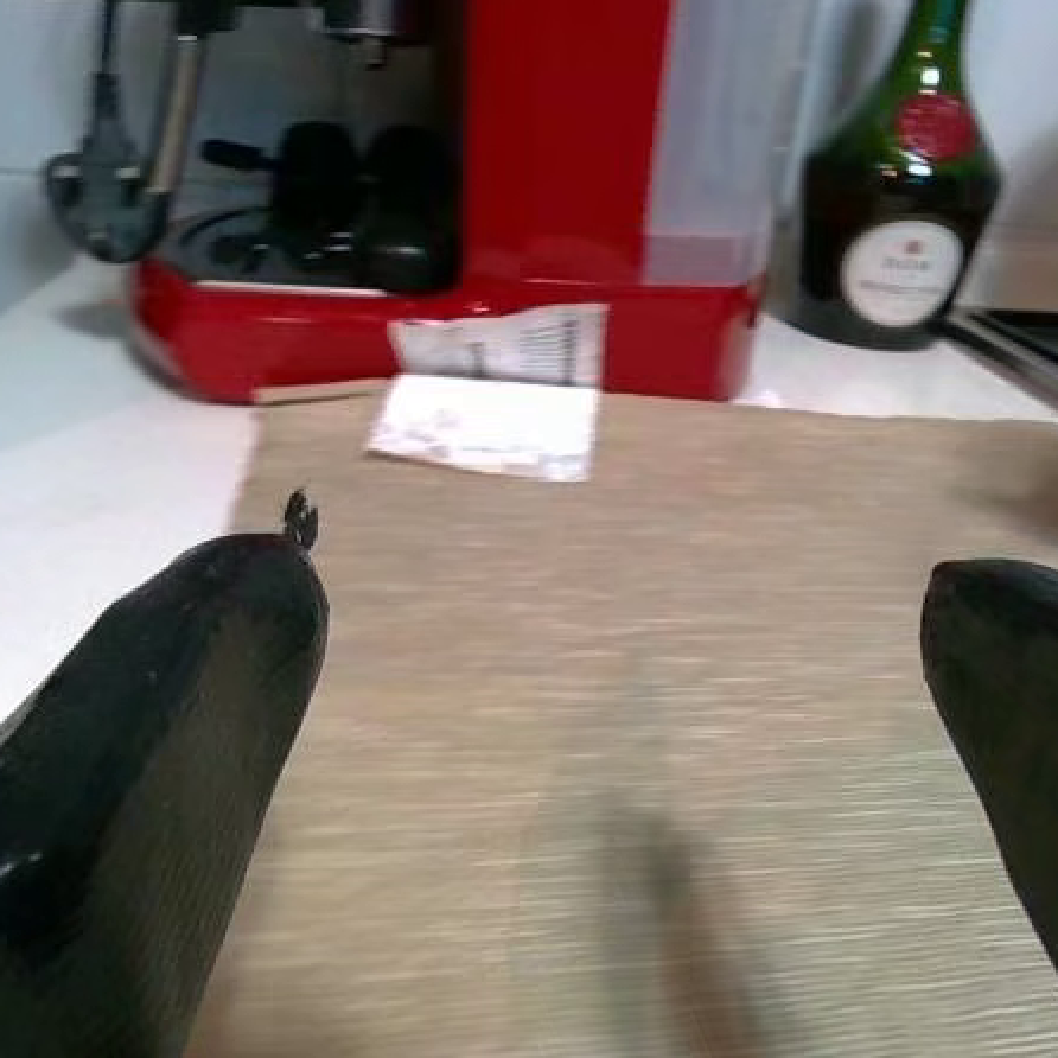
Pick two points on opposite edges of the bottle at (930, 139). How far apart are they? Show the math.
Physical size ≈ 7.5 cm
Edge pixels: (857, 109), (997, 168)
Size in pixels = √((997 − 857)² + (168 − 109)²) = 152 px
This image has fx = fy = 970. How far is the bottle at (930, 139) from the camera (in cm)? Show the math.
Distance from the camera = focal length × physical size / size in pixels = 970 × 7.5 / 152 = 47.9 cm
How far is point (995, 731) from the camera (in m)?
0.089
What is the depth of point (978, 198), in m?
0.472
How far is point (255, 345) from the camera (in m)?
0.350
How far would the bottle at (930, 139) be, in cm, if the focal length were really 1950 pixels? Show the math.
Distance from the camera = focal length × physical size / size in pixels = 1950 × 7.5 / 152 = 96.2 cm
